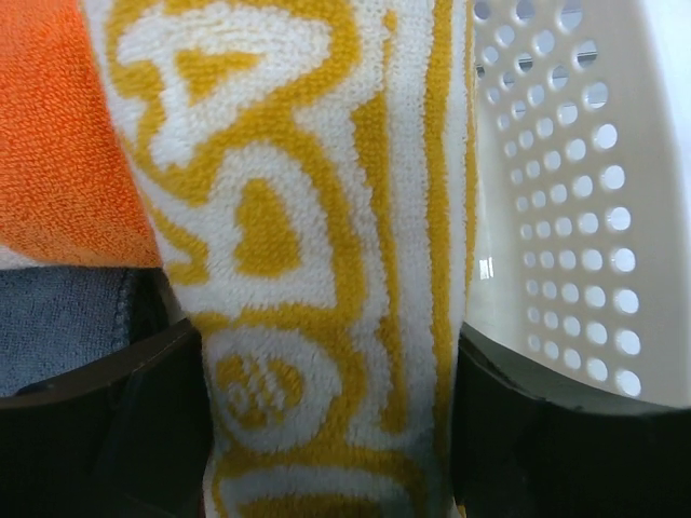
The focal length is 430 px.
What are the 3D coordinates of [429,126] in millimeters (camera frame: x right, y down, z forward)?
(16, -25, 77)

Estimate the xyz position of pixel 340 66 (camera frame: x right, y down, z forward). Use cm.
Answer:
(0.0, -3.4, 7.2)

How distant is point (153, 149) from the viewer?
3.07 inches

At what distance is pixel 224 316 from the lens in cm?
8.9

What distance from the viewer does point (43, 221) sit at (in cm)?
11.7

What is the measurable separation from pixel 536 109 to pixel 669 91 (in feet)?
0.156

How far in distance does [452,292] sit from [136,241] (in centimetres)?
9.4

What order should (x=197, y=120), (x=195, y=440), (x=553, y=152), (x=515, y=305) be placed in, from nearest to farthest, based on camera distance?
(x=197, y=120) → (x=195, y=440) → (x=553, y=152) → (x=515, y=305)

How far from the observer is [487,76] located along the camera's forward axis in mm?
152

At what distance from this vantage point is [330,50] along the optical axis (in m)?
0.072

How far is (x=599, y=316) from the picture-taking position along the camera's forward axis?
0.128m

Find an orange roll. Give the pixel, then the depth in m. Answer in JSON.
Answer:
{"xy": [54, 130], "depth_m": 0.108}

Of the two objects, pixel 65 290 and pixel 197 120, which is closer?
pixel 197 120

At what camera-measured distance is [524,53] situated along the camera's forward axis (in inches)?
5.28

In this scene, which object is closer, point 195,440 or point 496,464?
point 496,464

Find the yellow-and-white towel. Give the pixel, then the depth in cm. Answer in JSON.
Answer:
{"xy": [325, 270], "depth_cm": 8.3}

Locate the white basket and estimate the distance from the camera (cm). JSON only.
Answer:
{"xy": [561, 194], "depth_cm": 13.8}

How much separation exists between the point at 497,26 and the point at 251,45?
0.331 feet

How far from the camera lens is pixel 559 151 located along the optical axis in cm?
13.4

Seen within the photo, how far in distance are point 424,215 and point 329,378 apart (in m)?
0.039
